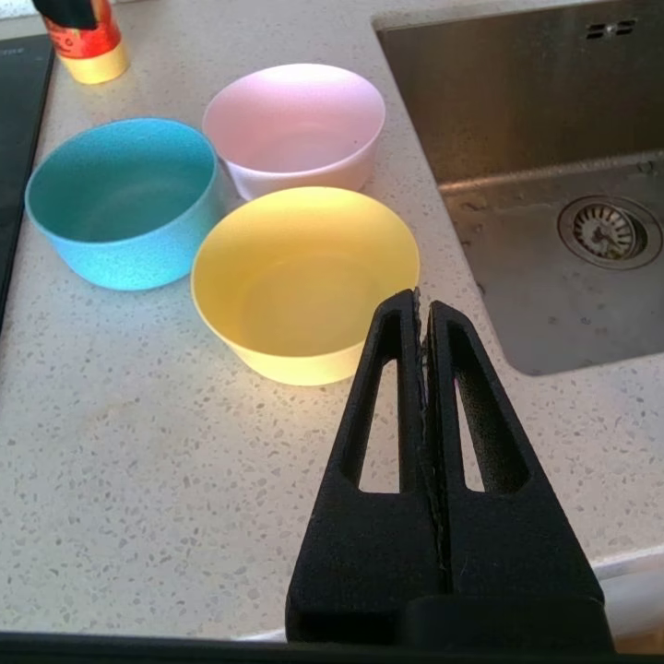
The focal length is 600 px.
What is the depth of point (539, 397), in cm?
32.0
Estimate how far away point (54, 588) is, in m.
0.274
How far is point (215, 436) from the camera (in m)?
0.315
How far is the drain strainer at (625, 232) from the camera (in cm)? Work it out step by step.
Physical span ≈ 11.2 cm
Endpoints: (559, 232), (661, 232)
Apparent span = 661 - 559 = 102 px
Depth = focal length · physical span / apparent span = 600 · 11.2 / 102 = 65.9 cm
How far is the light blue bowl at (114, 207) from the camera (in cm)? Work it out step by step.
Physical span ≈ 11.6 cm
Endpoints: (33, 222), (218, 190)
Apparent span = √((218 - 33)² + (222 - 190)²) = 188 px
Depth = focal length · physical span / apparent span = 600 · 11.6 / 188 = 37.0 cm
